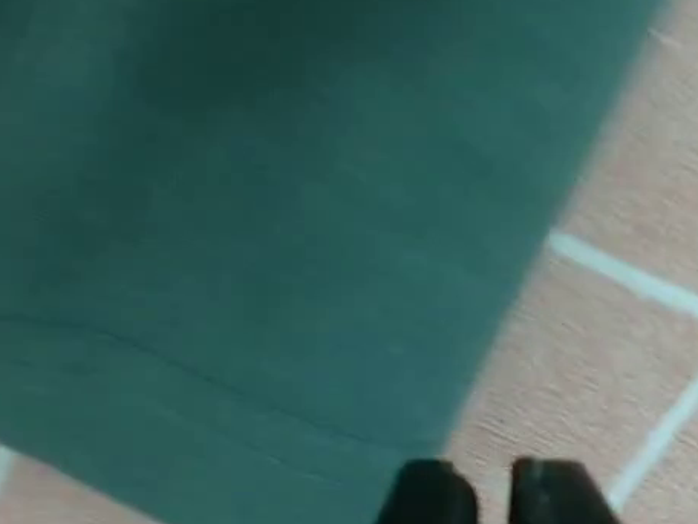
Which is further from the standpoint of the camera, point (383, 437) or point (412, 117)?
point (383, 437)

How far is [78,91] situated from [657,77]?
0.068m

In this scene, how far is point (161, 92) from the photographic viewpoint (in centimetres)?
16.5

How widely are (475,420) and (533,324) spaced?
17 mm

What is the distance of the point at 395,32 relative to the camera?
156 millimetres

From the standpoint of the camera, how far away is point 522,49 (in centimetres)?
15.6

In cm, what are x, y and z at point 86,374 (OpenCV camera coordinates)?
(-3.4, 1.5, 18.5)

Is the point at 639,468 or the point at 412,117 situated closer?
the point at 412,117

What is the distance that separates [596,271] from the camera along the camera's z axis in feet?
0.568

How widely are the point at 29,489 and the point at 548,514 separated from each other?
110mm

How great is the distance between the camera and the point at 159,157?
0.169 meters

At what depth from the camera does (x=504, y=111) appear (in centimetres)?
16.0

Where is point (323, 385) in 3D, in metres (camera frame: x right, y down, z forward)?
(-0.003, 0.016, 0.181)

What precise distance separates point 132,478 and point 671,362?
7.4cm

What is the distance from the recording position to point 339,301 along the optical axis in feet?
0.571

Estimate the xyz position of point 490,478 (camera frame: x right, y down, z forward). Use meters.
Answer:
(0.020, 0.030, 0.191)

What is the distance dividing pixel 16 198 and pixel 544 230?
65 millimetres

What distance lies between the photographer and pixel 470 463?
7.46 inches

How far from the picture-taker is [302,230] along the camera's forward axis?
170mm

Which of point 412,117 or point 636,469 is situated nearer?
point 412,117
